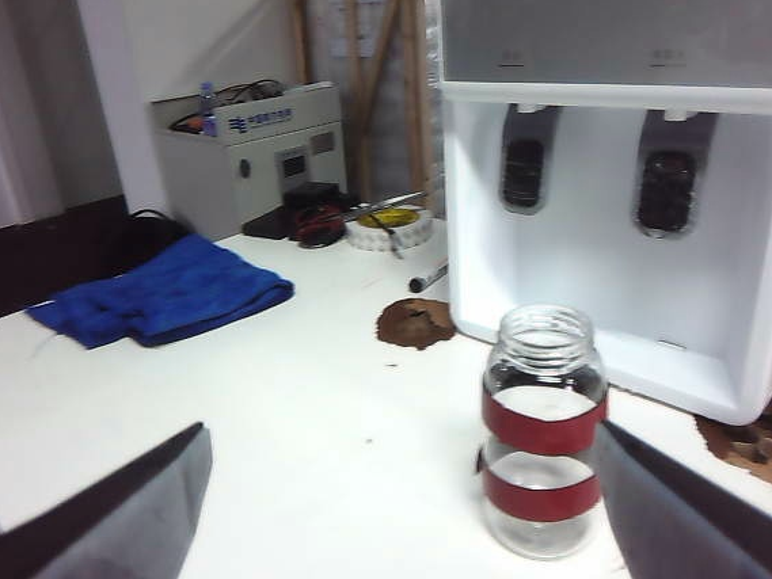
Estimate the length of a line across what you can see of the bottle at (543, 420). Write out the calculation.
True size ~ 13.5 cm
Edge pixels: (536, 558), (549, 307)
Size in pixels = sqrt((549 - 536)**2 + (558 - 307)**2) = 251 px
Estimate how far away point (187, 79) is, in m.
2.29
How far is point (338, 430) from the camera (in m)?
0.45
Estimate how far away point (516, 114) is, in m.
0.46
